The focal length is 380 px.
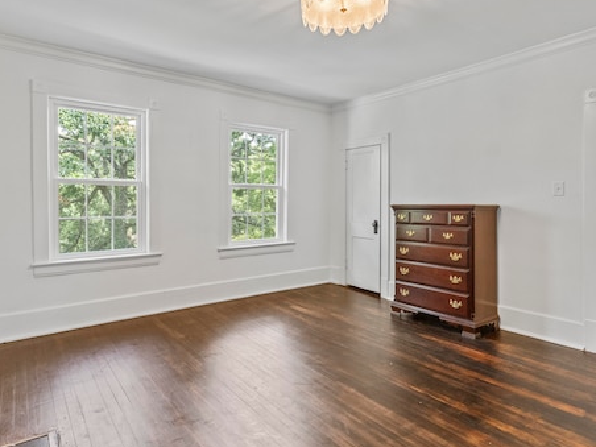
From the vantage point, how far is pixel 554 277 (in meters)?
3.42

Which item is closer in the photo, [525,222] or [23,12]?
[23,12]

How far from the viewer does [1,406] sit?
82.1 inches

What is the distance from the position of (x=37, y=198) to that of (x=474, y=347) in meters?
3.83

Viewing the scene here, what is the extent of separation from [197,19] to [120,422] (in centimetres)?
265

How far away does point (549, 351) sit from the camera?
3184 mm

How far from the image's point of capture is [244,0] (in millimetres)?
2447

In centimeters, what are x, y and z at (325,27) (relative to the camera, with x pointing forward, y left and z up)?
(210, -14, 109)

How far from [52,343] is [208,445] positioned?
1.94 m

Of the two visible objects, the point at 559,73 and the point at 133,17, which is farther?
the point at 559,73

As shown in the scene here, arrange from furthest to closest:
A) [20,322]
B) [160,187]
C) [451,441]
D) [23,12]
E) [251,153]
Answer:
[251,153]
[160,187]
[20,322]
[23,12]
[451,441]

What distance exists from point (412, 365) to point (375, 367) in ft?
0.89

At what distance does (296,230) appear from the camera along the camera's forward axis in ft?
16.6

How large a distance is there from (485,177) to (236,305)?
9.37ft

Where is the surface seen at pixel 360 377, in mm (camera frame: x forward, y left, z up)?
(2622, -404, -1022)

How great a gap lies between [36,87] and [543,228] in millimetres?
4493

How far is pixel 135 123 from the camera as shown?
145 inches

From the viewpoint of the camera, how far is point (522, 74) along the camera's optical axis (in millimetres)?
3504

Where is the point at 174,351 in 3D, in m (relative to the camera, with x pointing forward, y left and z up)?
(2.92, 0.96, -0.99)

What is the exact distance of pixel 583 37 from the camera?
311 cm

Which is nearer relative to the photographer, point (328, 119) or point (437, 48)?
point (437, 48)

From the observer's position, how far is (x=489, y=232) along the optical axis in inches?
144

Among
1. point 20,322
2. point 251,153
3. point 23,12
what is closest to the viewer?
point 23,12
